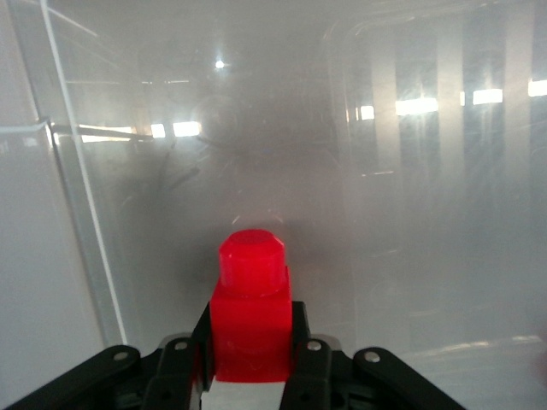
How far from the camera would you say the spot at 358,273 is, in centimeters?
The spot at 358,273 sits about 16.0cm away.
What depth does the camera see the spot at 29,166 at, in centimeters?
Close to 15.0cm.
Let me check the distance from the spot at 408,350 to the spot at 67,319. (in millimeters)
Looks like 176mm.
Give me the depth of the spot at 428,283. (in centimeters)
The spot at 428,283 sits about 16.0cm away.
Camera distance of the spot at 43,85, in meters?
Roughly 0.143m from the viewpoint.
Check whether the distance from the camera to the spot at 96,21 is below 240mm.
yes
